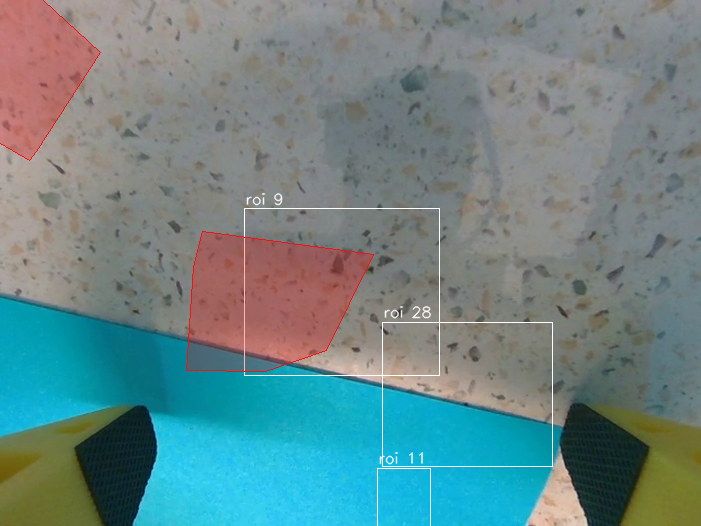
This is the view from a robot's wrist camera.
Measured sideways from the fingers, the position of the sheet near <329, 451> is 0.7 centimetres to the left.
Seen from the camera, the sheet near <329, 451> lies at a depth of 10.0 centimetres.
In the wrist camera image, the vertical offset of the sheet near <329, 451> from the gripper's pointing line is 1.1 centimetres down.
